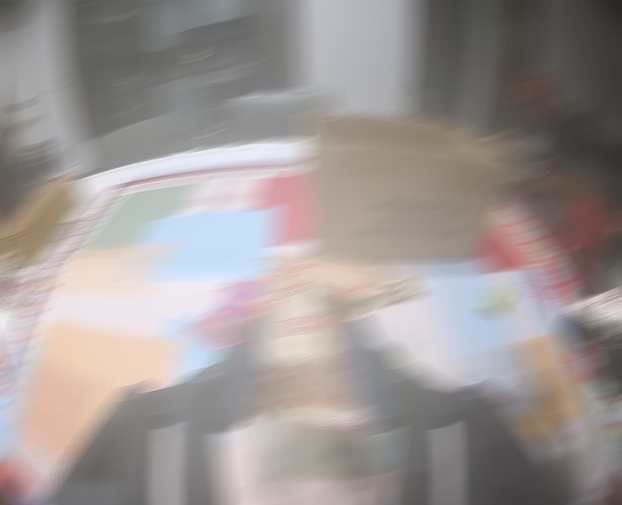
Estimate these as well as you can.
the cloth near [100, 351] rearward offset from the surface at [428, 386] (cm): 15
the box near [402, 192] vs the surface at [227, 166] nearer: box near [402, 192]
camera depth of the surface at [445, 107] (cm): 253
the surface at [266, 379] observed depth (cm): 10
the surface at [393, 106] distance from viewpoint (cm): 124
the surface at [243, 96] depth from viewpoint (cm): 83
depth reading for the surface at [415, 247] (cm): 29
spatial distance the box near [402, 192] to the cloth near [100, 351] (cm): 39
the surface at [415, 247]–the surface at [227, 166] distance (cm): 46
